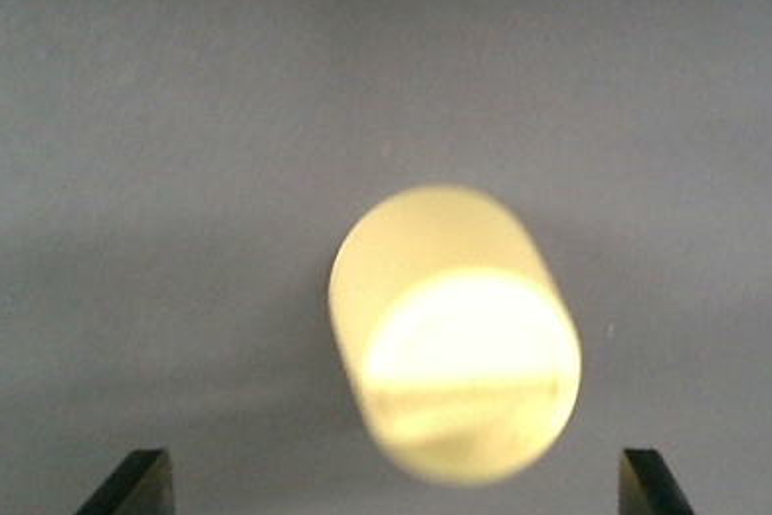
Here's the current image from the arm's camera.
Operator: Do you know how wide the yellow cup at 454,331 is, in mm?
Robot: 60
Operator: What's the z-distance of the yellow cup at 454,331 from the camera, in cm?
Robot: 19.5
